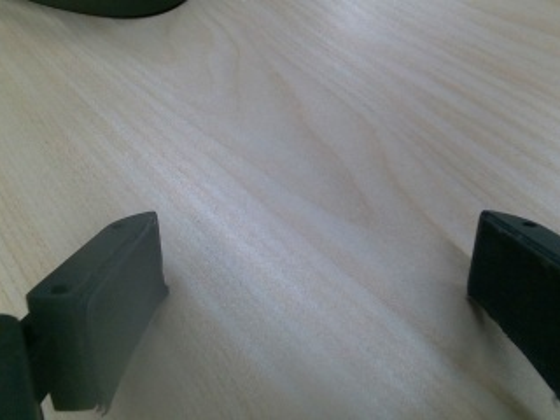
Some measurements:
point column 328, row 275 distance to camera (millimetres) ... 104
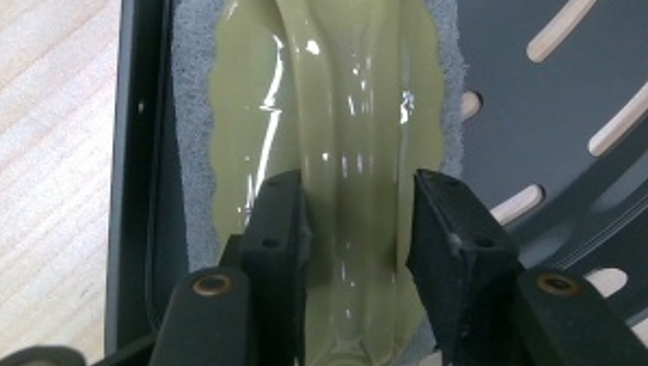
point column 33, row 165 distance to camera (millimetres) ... 144
